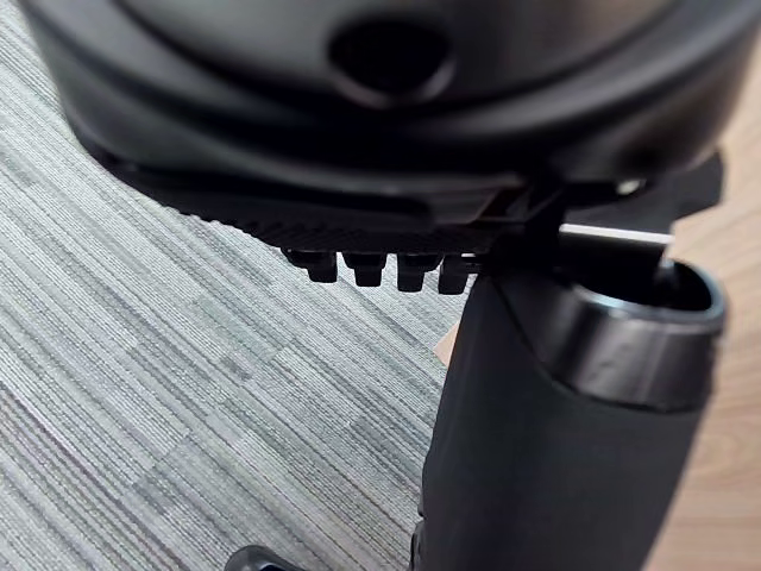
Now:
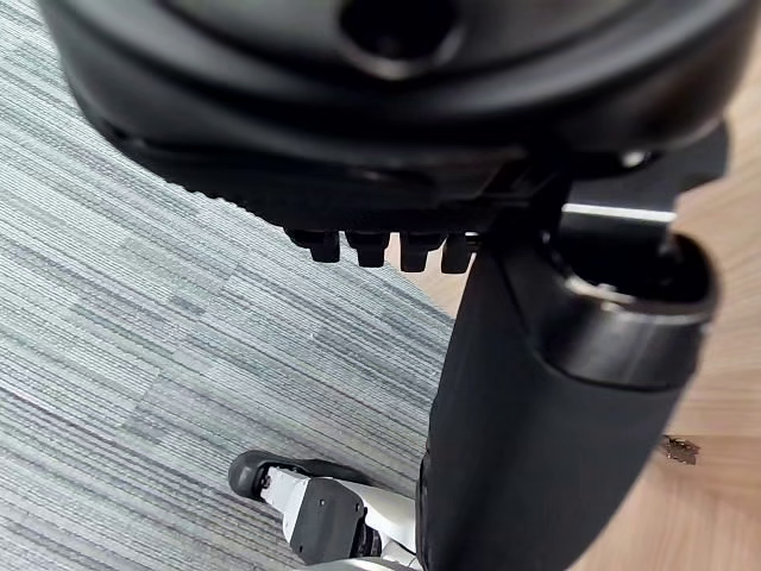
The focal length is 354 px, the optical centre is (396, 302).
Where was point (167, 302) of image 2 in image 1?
[217, 362]
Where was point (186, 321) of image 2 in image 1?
[229, 384]
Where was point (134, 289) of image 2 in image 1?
[192, 344]
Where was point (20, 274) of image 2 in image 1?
[94, 310]
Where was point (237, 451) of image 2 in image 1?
[240, 543]
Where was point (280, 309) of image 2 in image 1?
[322, 389]
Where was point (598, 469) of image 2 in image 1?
on the gripper
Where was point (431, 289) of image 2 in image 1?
hidden
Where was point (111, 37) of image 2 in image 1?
moved
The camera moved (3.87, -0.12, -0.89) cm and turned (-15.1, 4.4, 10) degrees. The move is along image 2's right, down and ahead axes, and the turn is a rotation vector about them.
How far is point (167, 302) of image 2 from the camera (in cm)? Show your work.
Match in image 1: (217, 362)
Lens distortion: small
Corrected for the turn = (217, 362) rotated by (15.1, -4.4, -10) degrees = (191, 302)
Shift in x = 191 − 167 = 24 px
Pixels from centre = 191 − 396 = -205 px
Depth = (focal length × move right − pixels from centre × move ahead) / shift = (354 × 3.87 − (-205) × (-0.89)) / 24 = (1369.98 − 182.45) / 24 = 1187.53 / 24 = 49.5 cm
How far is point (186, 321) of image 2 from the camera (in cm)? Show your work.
Match in image 1: (229, 384)
Lens distortion: small
Corrected for the turn = (229, 384) rotated by (15.1, -4.4, -10) degrees = (210, 321)
Shift in x = 210 − 186 = 24 px
Pixels from centre = 210 − 396 = -186 px
Depth = (focal length × move right − pixels from centre × move ahead) / shift = (354 × 3.87 − (-186) × (-0.89)) / 24 = (1369.98 − 165.54) / 24 = 1204.44 / 24 = 50.2 cm
